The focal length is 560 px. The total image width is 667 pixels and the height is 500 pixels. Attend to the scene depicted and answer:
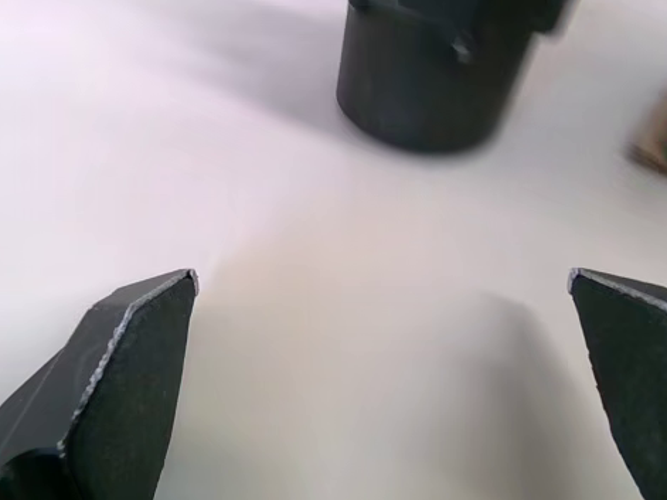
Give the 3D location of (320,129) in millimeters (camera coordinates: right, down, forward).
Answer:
(-4, -34, 160)

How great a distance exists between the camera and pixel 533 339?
0.382 ft

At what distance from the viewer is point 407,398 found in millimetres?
106

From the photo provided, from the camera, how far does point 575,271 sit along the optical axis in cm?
9.8

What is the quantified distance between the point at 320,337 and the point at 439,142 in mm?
67

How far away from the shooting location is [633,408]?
79 millimetres

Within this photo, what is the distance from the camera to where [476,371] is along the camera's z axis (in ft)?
0.362

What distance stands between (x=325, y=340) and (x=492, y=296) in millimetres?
40

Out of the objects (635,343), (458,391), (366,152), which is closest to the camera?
(635,343)

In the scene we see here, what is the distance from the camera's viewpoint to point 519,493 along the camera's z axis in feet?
0.305

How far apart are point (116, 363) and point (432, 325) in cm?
6.9

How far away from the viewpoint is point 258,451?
97 millimetres

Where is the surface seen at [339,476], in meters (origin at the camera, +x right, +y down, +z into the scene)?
(0.001, 0.039, 0.096)

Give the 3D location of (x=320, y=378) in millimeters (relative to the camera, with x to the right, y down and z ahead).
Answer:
(-2, 25, 107)

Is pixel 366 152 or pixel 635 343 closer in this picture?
pixel 635 343

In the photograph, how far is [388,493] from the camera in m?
0.094

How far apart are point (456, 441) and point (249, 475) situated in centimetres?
3.7

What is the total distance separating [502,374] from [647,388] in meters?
0.036

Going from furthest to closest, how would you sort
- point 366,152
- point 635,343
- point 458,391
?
point 366,152 > point 458,391 > point 635,343

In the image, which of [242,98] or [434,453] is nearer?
[434,453]

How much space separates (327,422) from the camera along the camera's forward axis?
10.2 centimetres
